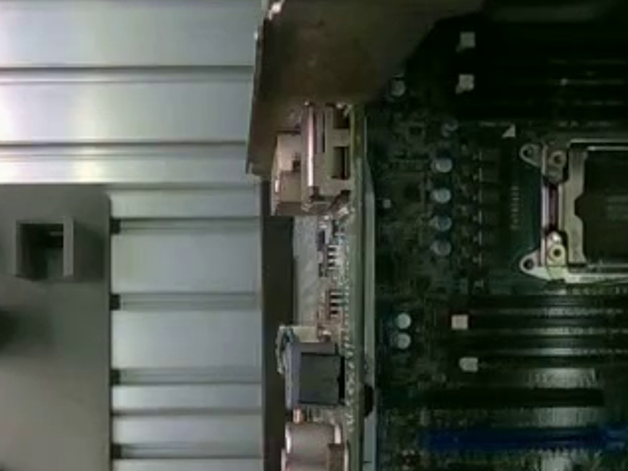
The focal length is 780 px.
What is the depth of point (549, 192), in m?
0.387
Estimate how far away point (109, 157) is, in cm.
40.9
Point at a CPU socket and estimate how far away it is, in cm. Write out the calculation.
Pixel: (625, 192)
Endpoints: (620, 133), (620, 282)
Span in pixels = 282 - 133 = 149 px
Real span: about 7.4 cm
Distance = focal length * real span / span in pixels = 780 * 7.4 / 149 = 38.7 cm
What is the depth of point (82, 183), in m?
0.407
